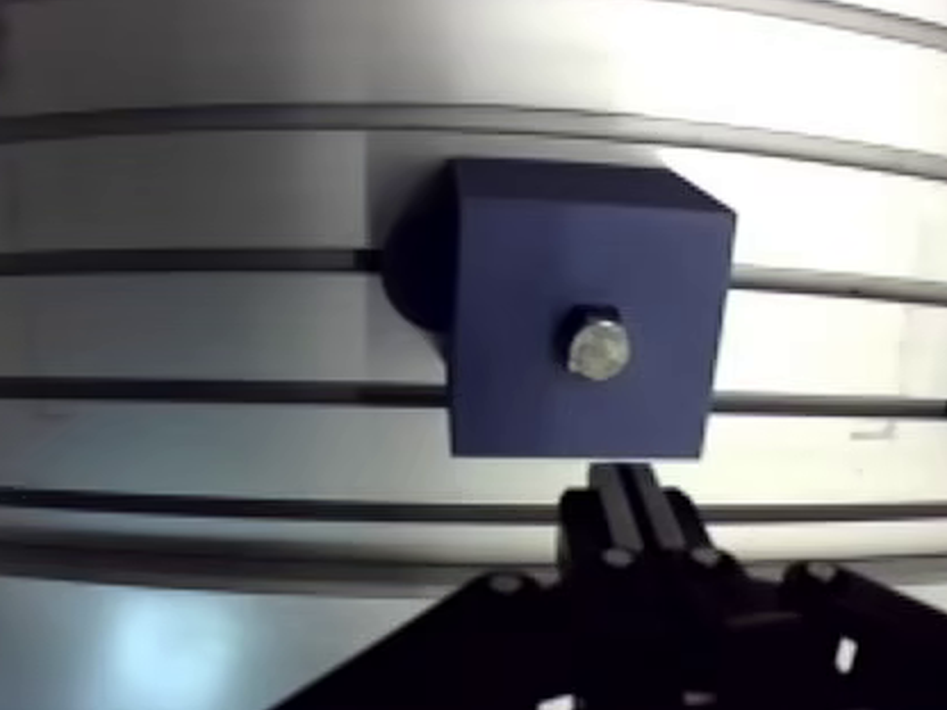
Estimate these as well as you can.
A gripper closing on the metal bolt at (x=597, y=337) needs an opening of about 18 millimetres.
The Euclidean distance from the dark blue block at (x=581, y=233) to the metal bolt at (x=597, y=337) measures 28 millimetres.
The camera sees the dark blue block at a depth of 223 millimetres.
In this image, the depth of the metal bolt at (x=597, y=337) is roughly 229 millimetres.
